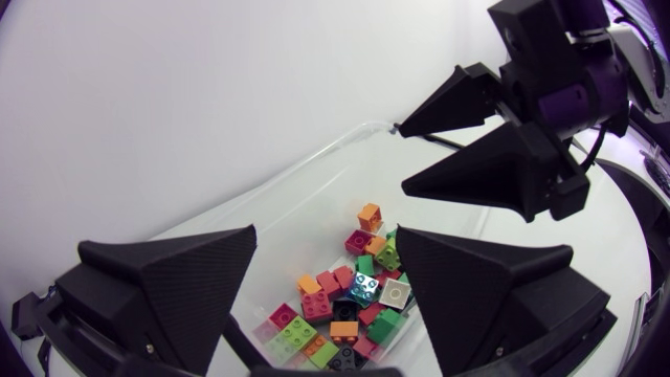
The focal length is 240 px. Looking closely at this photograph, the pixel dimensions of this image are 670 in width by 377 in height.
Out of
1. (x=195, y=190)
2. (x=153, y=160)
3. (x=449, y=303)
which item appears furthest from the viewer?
(x=195, y=190)

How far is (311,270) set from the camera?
1.010ft

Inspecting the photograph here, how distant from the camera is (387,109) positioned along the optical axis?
656 millimetres

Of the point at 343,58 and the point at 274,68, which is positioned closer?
the point at 274,68

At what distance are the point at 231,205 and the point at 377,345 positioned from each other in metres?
0.387

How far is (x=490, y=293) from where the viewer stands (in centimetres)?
4.4

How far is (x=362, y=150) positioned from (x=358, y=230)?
131 mm

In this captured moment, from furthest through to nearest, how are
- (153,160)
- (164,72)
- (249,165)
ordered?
1. (249,165)
2. (153,160)
3. (164,72)

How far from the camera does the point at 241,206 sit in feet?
0.775

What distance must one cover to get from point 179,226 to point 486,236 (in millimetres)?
598

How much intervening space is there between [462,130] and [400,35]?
332 mm

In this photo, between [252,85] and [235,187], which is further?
[235,187]

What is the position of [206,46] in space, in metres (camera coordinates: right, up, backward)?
(-0.203, 0.213, -0.330)

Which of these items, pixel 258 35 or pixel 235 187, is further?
pixel 235 187

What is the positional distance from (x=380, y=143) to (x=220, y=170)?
1.068 feet

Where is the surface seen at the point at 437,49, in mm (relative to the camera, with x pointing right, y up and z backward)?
(375, 405, -658)

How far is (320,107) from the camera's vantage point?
0.527 m

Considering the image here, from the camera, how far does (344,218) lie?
0.328 meters

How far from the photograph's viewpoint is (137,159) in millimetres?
340

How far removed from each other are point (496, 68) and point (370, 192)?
1.262m

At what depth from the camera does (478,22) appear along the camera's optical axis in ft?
2.401

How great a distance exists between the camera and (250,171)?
0.498m

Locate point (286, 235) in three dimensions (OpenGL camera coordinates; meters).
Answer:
(-0.047, -0.078, -0.279)
